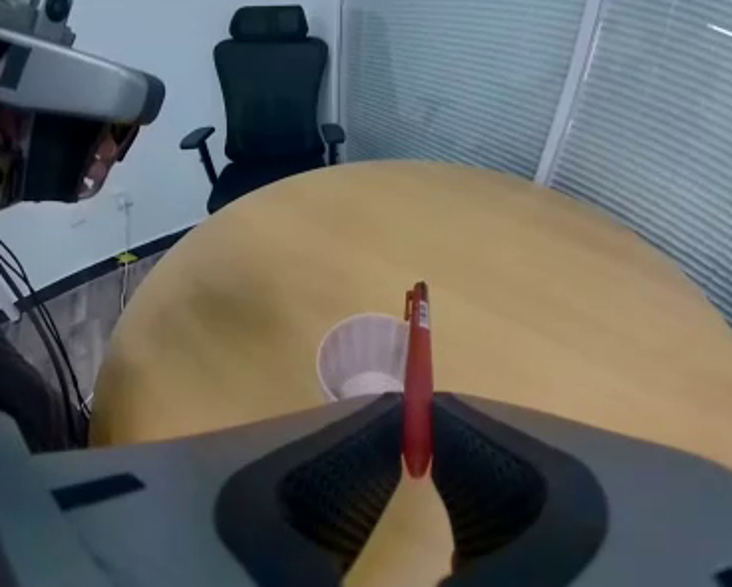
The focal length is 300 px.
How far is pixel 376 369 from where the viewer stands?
0.982 feet

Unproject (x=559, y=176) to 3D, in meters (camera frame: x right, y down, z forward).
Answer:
(0.516, -0.305, 0.657)

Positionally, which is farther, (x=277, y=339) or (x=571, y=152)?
(x=571, y=152)

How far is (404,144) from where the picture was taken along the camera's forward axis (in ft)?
3.559

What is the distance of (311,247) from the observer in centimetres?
46.6

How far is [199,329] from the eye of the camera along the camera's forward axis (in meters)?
0.356

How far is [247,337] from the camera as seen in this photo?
13.87 inches

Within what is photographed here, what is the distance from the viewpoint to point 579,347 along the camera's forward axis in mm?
335

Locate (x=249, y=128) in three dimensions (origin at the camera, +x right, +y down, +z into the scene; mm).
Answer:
(-578, -758, 1273)

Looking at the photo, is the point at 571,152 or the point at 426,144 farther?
the point at 426,144

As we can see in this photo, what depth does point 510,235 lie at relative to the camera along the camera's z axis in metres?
0.503

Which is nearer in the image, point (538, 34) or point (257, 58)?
point (538, 34)

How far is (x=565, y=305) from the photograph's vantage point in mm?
385

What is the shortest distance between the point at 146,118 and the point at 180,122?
60.50 inches

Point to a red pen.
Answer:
[418,379]

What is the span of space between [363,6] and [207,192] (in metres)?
1.211

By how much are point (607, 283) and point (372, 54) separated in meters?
1.180

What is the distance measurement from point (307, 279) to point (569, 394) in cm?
36.1
